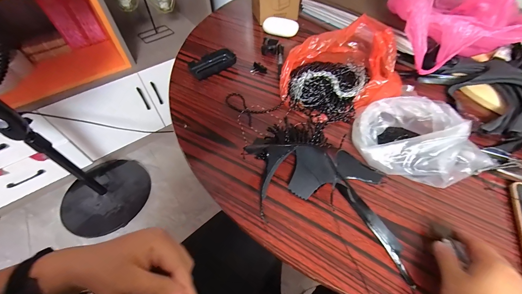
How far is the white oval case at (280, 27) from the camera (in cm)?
60.6
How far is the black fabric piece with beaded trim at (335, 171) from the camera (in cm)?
33.2
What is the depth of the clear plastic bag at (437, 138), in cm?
35.8
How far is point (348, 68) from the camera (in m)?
0.42
